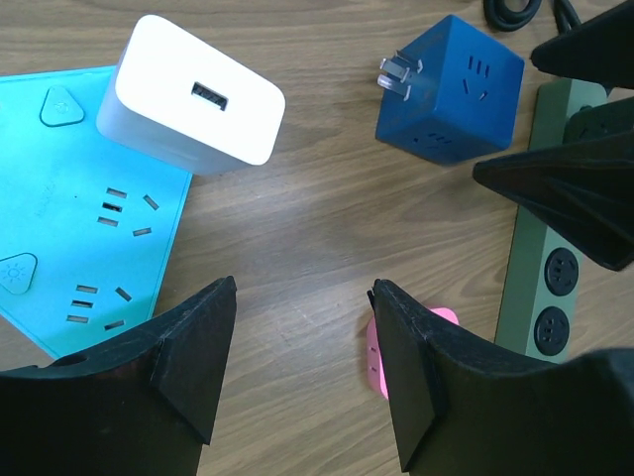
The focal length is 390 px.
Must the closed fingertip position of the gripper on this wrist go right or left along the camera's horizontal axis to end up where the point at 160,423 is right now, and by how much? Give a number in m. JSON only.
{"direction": "left", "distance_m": 0.027}

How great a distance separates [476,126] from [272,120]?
0.418ft

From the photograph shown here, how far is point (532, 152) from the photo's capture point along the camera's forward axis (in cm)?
17.4

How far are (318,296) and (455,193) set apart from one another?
0.422 ft

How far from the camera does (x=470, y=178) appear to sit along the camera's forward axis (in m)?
0.29

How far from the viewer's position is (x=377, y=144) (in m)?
0.26

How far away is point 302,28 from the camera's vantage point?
23.3 centimetres

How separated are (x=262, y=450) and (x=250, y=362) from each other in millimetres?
53

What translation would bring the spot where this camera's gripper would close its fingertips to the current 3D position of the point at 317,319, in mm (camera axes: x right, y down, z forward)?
(4, 31, 89)

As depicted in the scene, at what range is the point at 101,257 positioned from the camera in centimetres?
16.1

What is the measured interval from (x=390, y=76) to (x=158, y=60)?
0.15m

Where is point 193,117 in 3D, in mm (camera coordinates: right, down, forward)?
(-41, -41, 125)

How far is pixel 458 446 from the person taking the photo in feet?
0.21

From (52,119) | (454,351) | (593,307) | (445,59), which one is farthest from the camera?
(593,307)

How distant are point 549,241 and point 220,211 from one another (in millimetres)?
235

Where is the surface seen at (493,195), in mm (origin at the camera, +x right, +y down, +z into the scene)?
(135, -37, 298)

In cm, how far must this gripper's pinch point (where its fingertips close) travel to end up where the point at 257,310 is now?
8.3

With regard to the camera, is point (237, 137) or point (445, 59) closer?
point (237, 137)

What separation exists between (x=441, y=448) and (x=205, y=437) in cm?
6.9

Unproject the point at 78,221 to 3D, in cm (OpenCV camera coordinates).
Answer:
(-9.8, -0.9, 15.6)

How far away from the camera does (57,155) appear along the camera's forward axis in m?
0.15

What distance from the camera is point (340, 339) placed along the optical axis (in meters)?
0.24

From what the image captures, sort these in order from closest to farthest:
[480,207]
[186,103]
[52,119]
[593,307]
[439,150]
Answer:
[186,103] < [52,119] < [439,150] < [480,207] < [593,307]

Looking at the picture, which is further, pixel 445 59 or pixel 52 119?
pixel 445 59

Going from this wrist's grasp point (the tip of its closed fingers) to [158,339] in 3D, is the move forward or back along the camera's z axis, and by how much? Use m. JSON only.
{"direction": "back", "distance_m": 0.062}

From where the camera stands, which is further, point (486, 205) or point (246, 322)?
point (486, 205)

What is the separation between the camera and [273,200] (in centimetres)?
22.7
